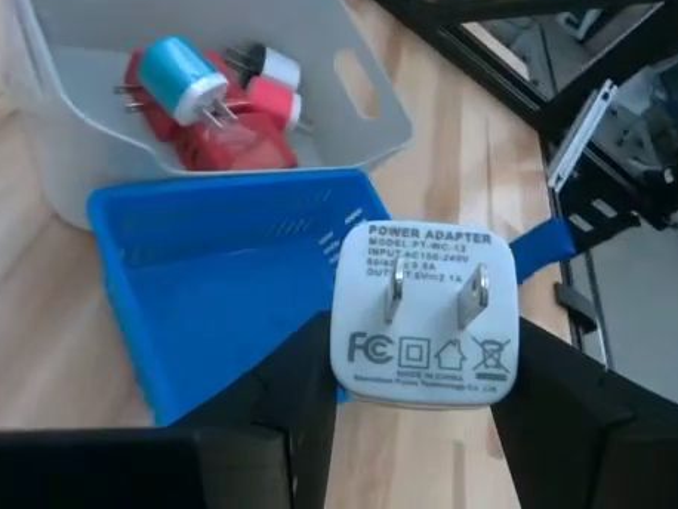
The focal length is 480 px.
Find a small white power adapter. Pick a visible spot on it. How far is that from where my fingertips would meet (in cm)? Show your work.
Where the fingertips would meet: pixel (416, 331), depth ≈ 11.0 cm
Small white power adapter: pixel (425, 308), depth ≈ 8.4 cm
Ahead = object depth - fingertip depth = 8.4 - 11.0 = -2.6 cm
Right of the fingertips ≈ -0.1 cm
Down from the fingertips ≈ -0.8 cm
Straight-line distance = √(ahead² + right² + down²) = √((-2.6)² + (-0.1)² + (-0.8)²) = 2.7 cm
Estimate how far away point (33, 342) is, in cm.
19.6
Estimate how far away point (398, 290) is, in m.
0.078
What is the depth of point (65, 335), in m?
0.205
